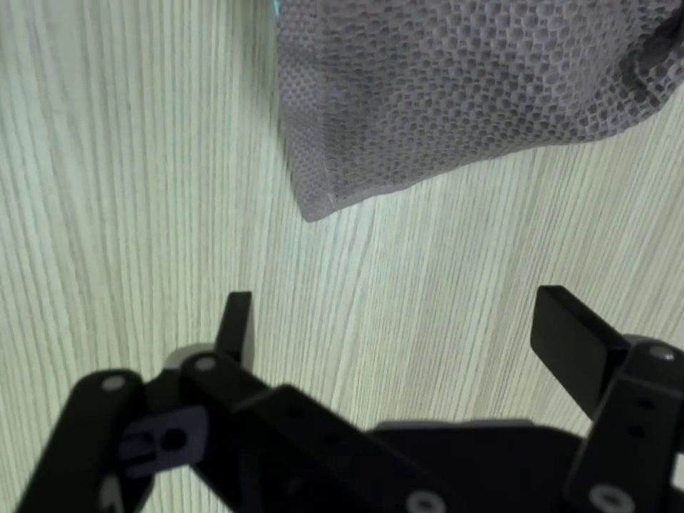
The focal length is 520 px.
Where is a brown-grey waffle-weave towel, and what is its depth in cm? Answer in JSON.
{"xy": [435, 84], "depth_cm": 20.5}
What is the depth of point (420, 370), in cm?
33.6
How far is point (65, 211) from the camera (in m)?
0.25
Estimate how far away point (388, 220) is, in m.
0.28
